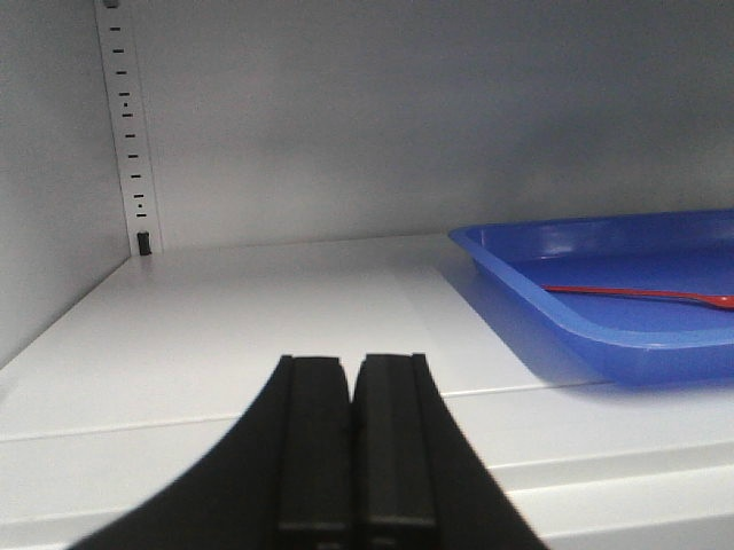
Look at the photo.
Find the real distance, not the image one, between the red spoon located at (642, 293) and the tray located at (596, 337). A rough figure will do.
15 cm.
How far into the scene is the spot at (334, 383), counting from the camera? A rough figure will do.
10 cm.
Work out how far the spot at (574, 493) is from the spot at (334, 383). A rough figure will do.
13 cm.
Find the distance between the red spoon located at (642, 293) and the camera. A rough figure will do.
37 cm.
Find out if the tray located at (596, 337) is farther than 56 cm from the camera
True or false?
False.
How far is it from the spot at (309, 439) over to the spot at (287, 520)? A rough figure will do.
2 cm.
